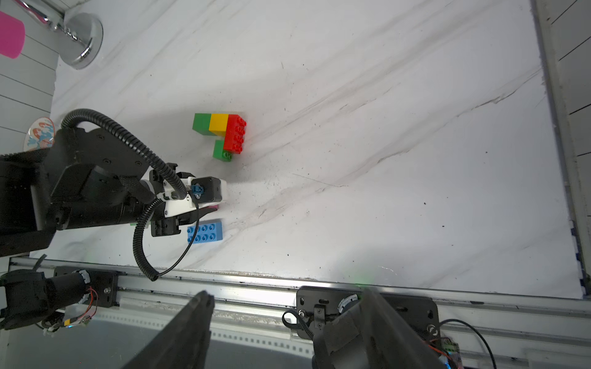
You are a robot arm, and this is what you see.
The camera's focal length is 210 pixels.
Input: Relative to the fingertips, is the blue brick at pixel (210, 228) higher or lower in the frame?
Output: In the frame, the blue brick at pixel (210, 228) appears higher than the fingertips.
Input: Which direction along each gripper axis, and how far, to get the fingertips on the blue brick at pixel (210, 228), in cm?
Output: Move the gripper 14.4 centimeters to the left, 14.9 centimeters down and 24.3 centimeters forward.
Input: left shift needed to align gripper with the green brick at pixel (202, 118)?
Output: Yes
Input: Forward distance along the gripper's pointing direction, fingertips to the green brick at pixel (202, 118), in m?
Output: I'd say 0.350 meters.
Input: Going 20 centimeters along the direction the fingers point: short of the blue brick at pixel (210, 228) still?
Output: Yes
